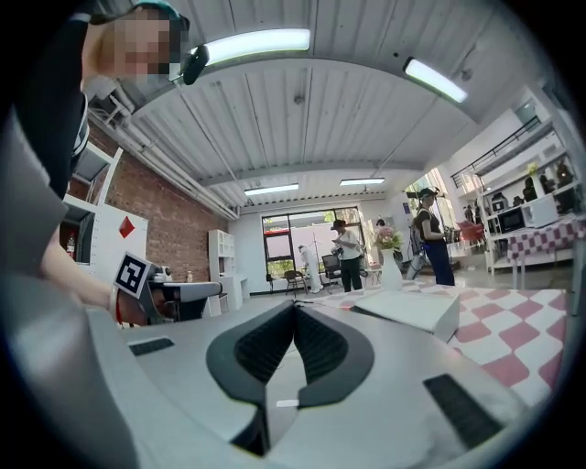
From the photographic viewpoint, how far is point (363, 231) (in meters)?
4.437

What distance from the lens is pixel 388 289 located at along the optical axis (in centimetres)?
55.0

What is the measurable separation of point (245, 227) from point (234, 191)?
1.376 m

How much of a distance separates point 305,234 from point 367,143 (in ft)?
10.438

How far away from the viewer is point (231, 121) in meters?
1.559

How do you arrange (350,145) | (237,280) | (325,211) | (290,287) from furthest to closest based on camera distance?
(325,211) → (290,287) → (237,280) → (350,145)

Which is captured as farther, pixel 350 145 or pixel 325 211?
pixel 325 211

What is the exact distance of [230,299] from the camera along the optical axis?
2790mm

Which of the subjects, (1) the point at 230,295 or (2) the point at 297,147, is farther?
(1) the point at 230,295

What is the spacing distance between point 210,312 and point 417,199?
7.075 meters

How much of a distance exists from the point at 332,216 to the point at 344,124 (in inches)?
125.08

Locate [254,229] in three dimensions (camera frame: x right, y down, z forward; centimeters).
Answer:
(-131.3, -3.6, 452.3)

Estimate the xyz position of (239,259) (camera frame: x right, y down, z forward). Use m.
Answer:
(-1.749, 0.950, 4.264)

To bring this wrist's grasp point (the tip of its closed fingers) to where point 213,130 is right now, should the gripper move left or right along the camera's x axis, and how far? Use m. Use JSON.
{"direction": "left", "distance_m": 1.184}

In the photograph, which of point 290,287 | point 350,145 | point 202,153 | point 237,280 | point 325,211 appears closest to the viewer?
point 202,153

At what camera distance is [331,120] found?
175.8cm

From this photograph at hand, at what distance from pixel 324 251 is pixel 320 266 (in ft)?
1.643

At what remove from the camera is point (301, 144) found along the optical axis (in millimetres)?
2238

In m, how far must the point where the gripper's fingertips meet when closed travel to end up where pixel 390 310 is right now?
0.324

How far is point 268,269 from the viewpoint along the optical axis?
450.5 centimetres

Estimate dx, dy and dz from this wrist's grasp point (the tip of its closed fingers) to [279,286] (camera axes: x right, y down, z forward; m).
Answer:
(-0.418, 1.709, 4.054)

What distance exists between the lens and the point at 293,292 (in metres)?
3.893

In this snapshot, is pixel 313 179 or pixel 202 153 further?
pixel 313 179

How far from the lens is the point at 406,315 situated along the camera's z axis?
8.71 inches

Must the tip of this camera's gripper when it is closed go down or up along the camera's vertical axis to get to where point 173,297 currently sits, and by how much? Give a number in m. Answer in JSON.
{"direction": "down", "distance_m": 0.064}

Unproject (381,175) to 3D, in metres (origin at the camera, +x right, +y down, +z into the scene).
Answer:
(2.514, -1.573, 3.387)

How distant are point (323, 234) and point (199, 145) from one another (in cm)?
411.6
